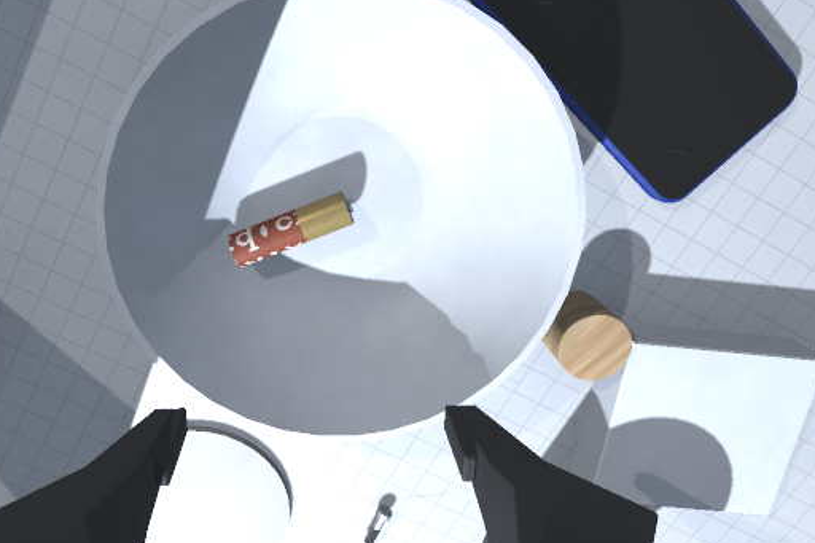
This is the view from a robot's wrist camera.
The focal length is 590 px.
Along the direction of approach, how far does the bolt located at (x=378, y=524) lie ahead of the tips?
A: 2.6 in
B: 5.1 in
B
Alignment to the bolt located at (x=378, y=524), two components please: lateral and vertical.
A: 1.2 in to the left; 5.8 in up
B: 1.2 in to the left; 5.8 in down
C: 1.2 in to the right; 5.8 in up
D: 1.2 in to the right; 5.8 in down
D
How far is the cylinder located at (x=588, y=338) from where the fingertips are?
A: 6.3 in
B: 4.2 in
A
